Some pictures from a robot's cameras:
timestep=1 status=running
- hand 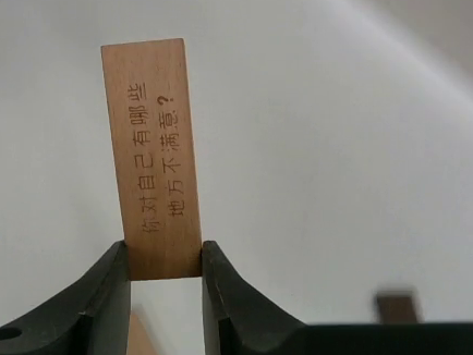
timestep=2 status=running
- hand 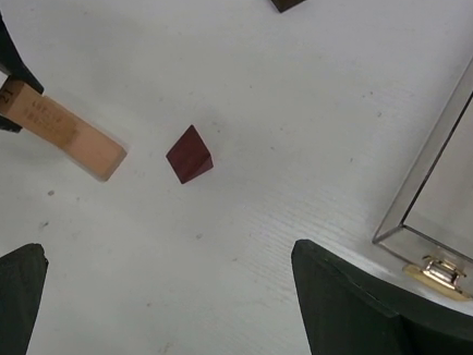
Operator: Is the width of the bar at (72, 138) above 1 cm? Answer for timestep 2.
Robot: Yes
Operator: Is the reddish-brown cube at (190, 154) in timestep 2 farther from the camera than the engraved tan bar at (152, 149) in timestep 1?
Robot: Yes
